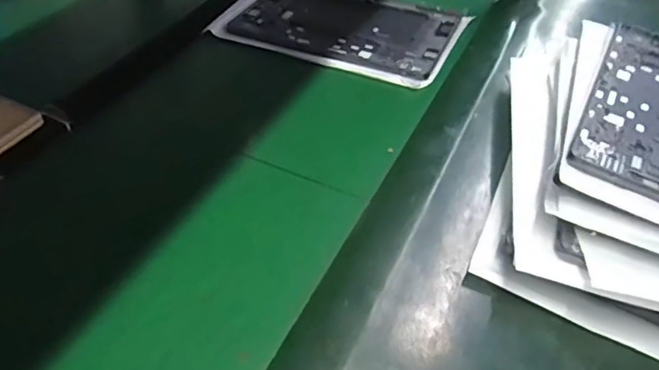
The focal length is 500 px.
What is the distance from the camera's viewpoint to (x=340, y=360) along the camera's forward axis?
0.308 metres

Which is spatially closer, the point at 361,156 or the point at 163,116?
the point at 361,156

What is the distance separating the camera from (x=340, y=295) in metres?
0.342

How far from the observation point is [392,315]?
1.095 feet

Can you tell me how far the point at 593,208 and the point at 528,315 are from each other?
0.280 feet

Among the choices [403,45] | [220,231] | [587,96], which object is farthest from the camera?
[403,45]

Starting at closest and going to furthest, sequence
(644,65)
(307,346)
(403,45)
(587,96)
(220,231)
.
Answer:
(307,346) < (220,231) < (587,96) < (644,65) < (403,45)

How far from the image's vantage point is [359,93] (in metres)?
0.539

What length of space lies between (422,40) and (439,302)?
367 millimetres

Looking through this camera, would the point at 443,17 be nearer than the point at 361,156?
No

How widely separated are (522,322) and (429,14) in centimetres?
44.9

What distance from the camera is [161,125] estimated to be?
902mm

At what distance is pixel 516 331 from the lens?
33.5 cm

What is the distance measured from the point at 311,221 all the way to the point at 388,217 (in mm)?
62

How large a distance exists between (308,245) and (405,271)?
0.246 ft

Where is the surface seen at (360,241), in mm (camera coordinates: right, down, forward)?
(23, 44, 382)

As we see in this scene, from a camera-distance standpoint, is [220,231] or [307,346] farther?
[220,231]

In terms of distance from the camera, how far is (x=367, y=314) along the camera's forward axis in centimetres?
33.3

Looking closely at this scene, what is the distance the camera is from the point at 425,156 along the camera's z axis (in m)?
0.456

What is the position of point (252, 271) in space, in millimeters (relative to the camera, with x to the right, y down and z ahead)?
(-58, 65, 362)

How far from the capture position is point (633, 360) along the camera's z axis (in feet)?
1.088

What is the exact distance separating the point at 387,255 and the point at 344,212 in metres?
0.053

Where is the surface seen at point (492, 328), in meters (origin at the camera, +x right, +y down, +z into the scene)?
(0.108, 0.096, 0.334)
